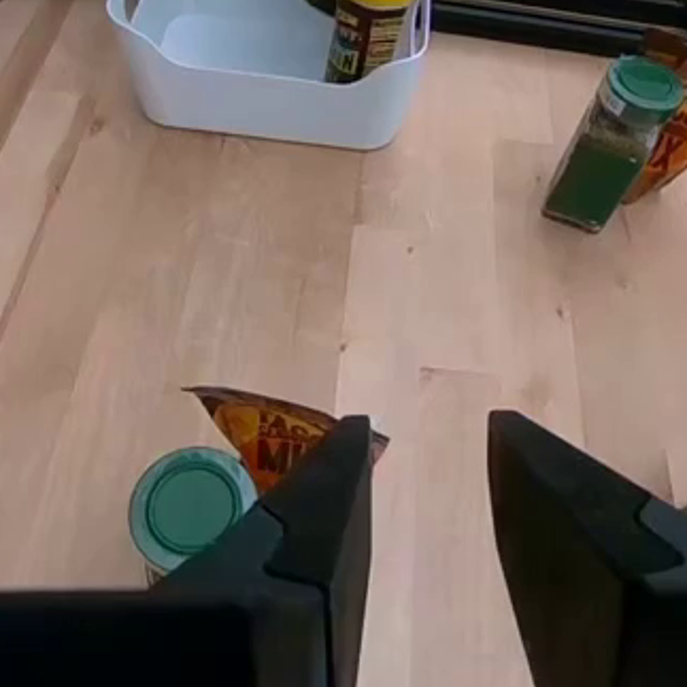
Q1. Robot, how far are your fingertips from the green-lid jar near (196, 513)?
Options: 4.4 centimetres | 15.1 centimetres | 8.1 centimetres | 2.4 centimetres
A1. 15.1 centimetres

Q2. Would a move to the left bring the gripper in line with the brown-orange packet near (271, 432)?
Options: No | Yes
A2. Yes

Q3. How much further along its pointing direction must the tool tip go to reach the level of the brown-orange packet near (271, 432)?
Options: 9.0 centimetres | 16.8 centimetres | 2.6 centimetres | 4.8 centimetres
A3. 16.8 centimetres

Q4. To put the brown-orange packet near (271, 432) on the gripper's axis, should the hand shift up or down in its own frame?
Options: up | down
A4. down

